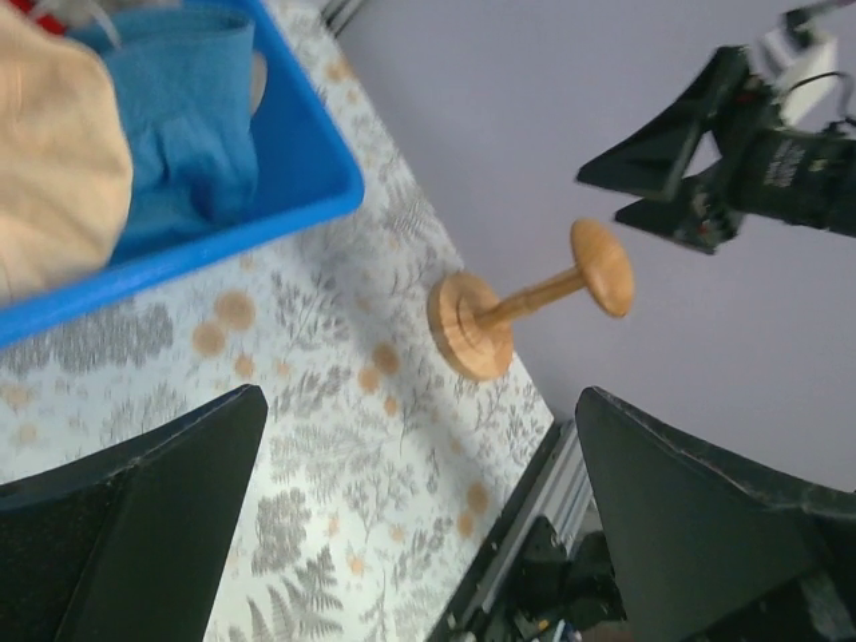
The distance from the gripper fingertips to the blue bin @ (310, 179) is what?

38.3 centimetres

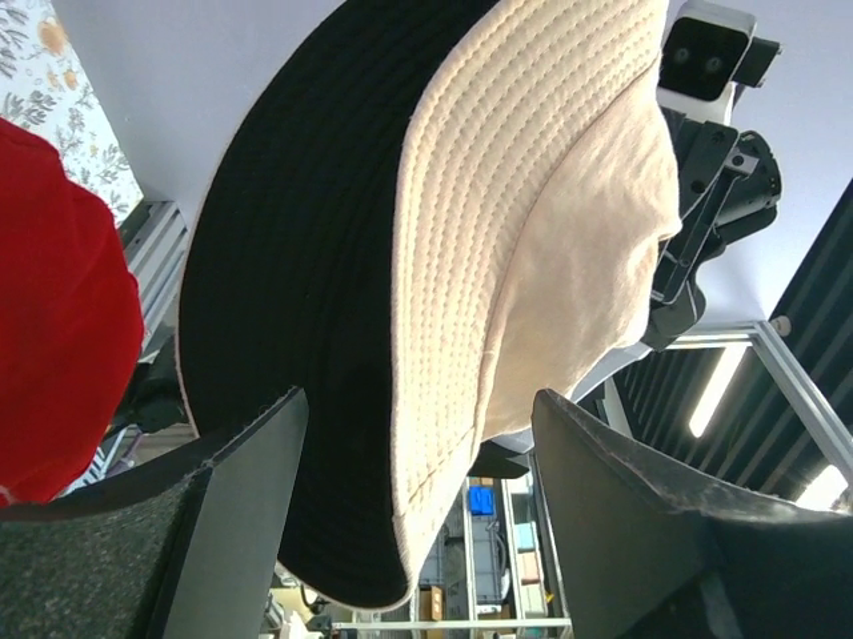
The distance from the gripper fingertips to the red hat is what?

14.0 centimetres

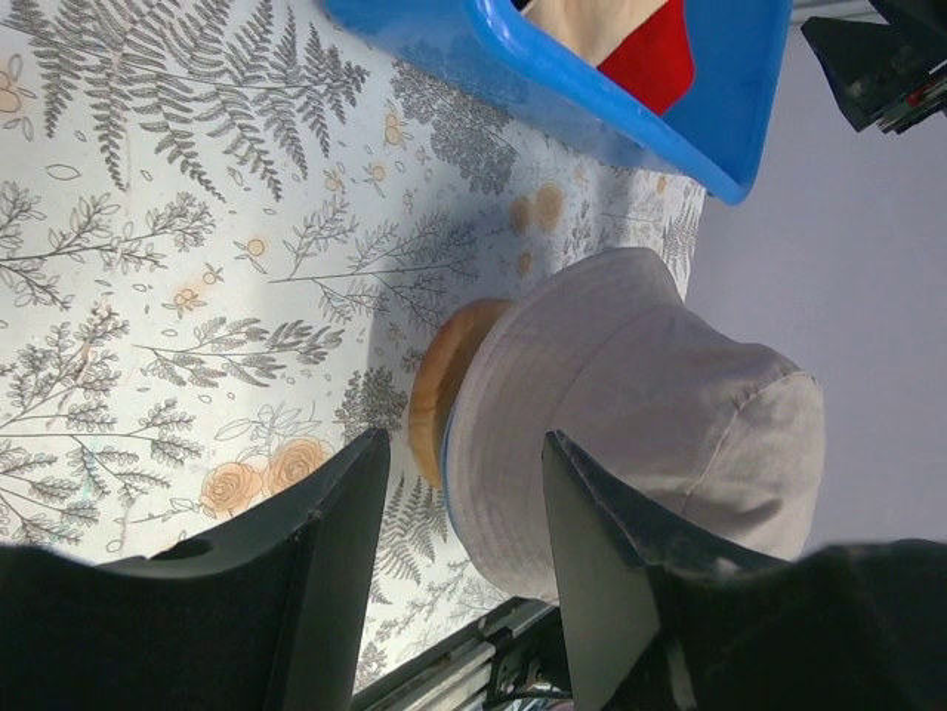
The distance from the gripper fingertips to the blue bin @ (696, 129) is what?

44.4 centimetres

